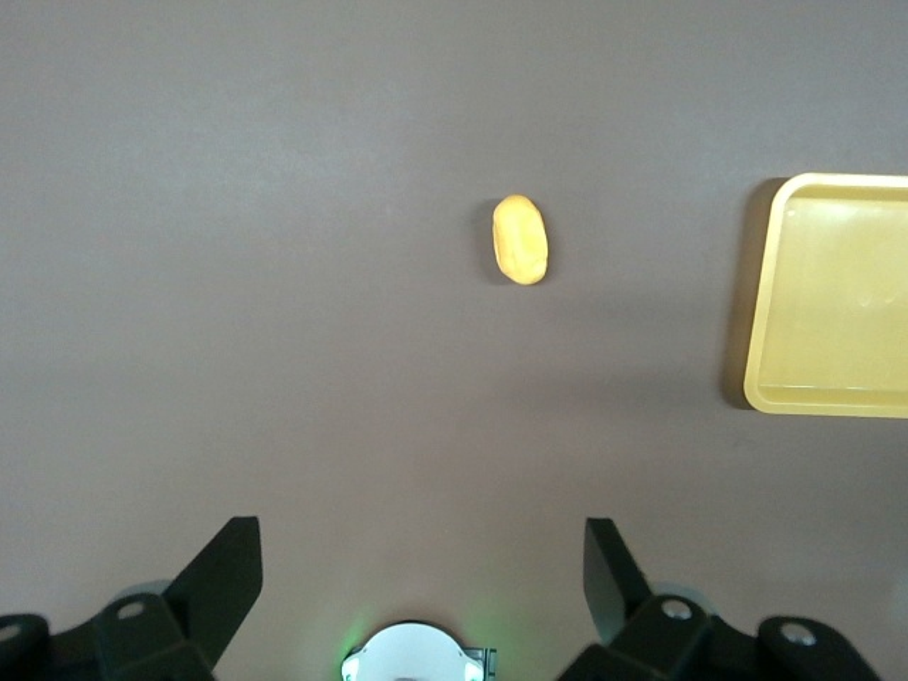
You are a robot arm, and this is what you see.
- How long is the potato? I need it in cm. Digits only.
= 9.1
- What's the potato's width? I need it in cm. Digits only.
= 5.5
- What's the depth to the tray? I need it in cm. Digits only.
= 60.8
